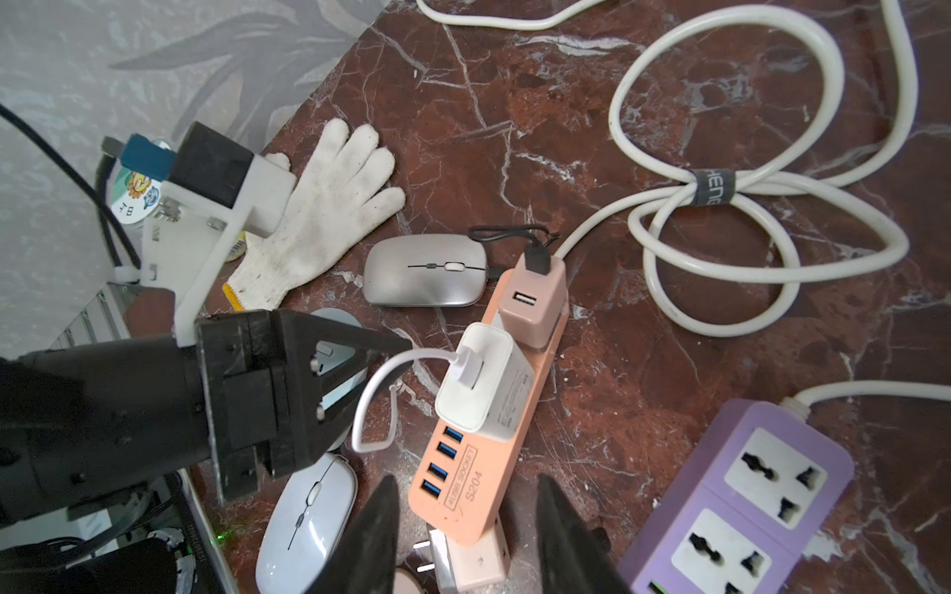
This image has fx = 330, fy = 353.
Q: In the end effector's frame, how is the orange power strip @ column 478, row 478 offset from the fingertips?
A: The fingertips will meet the orange power strip @ column 478, row 478 after a gripper-frame move of 0.7 cm to the right, 8.7 cm down and 6.9 cm forward.
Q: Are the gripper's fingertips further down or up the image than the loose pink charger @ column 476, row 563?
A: The gripper's fingertips are further up in the image.
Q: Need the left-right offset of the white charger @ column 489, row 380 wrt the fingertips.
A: Probably 1.0 cm to the right.
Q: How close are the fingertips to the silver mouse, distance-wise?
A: The gap is 18.6 cm.
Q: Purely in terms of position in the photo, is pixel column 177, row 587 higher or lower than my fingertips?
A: In the photo, pixel column 177, row 587 appears lower than the fingertips.
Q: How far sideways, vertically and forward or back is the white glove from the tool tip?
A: That's 13.5 cm to the left, 1.7 cm up and 26.9 cm forward.
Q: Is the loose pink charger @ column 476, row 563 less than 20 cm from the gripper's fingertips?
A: yes
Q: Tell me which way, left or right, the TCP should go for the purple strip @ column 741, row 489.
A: Right, that's it.
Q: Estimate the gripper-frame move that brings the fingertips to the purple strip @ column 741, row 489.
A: The fingertips will meet the purple strip @ column 741, row 489 after a gripper-frame move of 14.6 cm to the right, 7.5 cm down and 5.5 cm forward.
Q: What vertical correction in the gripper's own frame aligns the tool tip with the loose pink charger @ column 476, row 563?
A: The TCP, moving up or down in the tool frame to center on the loose pink charger @ column 476, row 563, needs to go 14.1 cm down.
